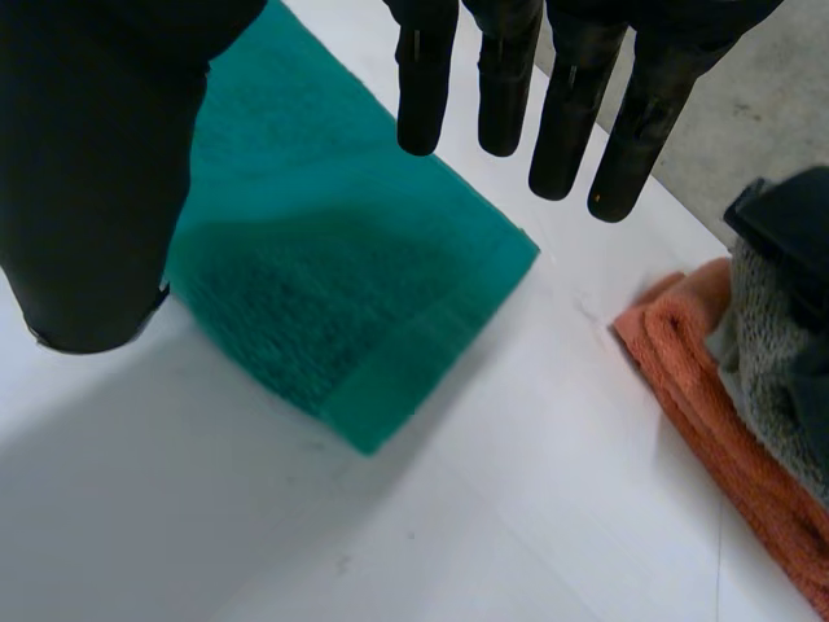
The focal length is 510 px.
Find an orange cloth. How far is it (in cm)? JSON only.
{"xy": [666, 327], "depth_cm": 26.5}
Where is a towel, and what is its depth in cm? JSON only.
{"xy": [334, 258], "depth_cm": 20.7}
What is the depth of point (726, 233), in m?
0.586
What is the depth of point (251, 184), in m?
0.212
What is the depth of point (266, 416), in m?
0.155
